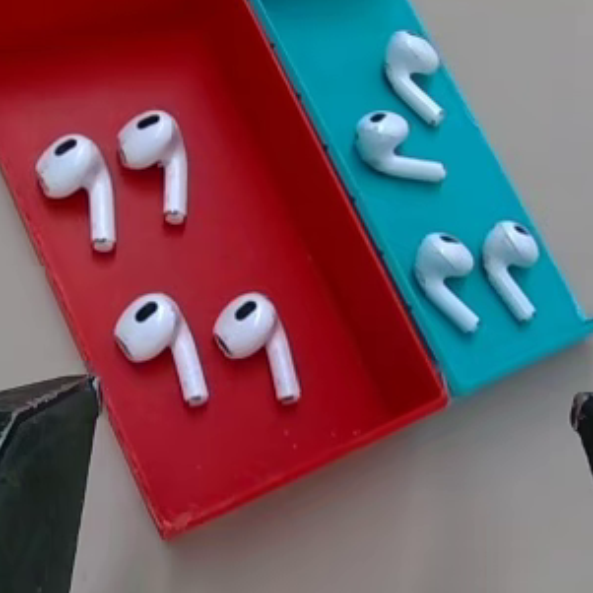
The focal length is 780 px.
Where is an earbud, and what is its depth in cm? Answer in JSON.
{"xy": [150, 326], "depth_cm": 19.4}
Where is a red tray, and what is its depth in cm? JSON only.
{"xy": [85, 36], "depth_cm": 22.3}
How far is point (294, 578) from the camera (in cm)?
20.0
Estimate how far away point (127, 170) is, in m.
0.218
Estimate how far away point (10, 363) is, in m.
0.198
